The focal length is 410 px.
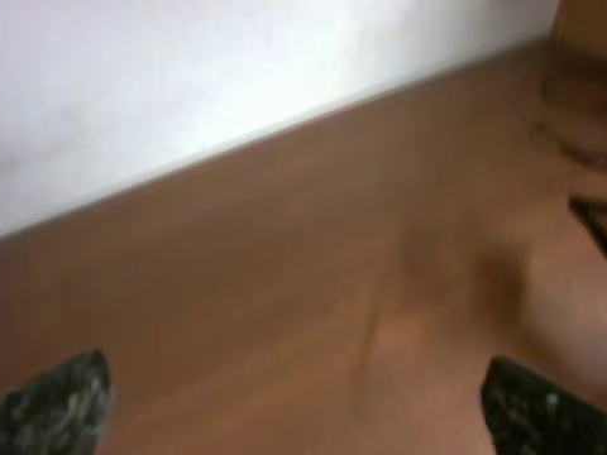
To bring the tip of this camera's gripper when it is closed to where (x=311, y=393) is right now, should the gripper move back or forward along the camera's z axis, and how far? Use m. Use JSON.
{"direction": "forward", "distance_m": 0.399}

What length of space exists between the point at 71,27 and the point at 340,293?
53.6 centimetres

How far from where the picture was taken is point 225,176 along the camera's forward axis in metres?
0.773

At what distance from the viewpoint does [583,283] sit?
0.555 meters

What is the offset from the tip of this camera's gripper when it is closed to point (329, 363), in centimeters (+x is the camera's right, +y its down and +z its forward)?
(3.3, 13.7, 42.1)

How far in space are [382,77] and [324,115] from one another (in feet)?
0.519

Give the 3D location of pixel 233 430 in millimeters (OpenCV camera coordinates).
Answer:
(-82, 236, 475)

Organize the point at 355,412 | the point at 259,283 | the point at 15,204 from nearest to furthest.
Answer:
the point at 355,412, the point at 259,283, the point at 15,204

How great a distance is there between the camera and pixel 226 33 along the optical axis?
68.0cm

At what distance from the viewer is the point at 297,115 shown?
0.857 meters

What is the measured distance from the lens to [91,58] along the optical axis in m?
0.613

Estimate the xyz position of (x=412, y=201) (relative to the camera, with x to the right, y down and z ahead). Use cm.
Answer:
(18.3, -4.3, 68.6)

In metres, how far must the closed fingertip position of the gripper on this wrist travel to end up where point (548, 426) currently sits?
0.050

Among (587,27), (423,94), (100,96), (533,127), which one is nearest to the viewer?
(100,96)

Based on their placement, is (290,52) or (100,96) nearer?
(100,96)

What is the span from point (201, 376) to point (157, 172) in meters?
0.428

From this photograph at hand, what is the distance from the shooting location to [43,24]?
0.559 m

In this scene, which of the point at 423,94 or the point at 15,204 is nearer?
the point at 15,204

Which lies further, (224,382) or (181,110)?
(181,110)

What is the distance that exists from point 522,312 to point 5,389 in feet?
2.253

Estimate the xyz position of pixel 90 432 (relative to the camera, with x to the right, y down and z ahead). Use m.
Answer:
(-0.045, 0.043, 0.086)

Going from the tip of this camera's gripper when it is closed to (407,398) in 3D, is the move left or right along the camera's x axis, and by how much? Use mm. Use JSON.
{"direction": "right", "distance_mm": 123}

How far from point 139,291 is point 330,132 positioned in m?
0.470

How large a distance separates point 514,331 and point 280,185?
436 mm

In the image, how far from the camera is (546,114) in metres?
0.806

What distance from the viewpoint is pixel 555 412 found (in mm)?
71

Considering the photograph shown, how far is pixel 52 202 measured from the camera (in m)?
0.732
